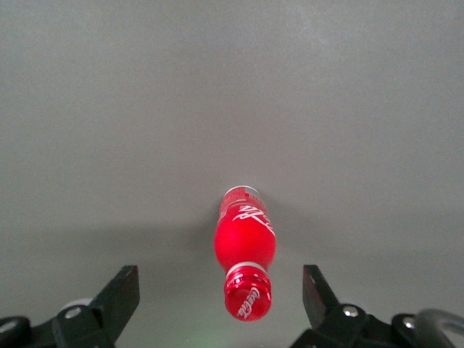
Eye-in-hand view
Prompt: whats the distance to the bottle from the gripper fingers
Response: 5.1 centimetres

